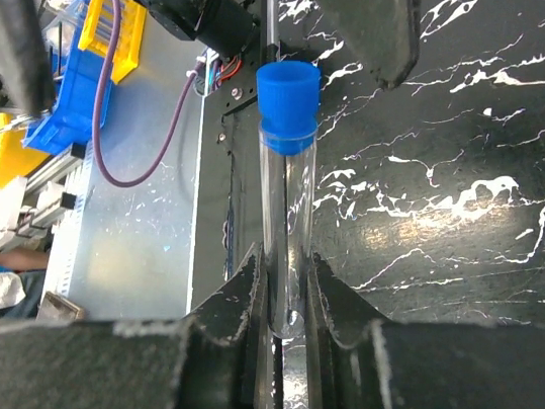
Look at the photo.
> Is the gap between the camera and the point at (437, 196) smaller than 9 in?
No
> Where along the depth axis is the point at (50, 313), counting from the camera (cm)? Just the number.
68.9
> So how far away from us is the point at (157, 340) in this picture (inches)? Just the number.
1.4
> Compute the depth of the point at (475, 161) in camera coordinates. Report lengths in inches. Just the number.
10.6
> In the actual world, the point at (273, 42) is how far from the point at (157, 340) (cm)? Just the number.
48.1
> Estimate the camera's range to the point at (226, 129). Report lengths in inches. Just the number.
18.9
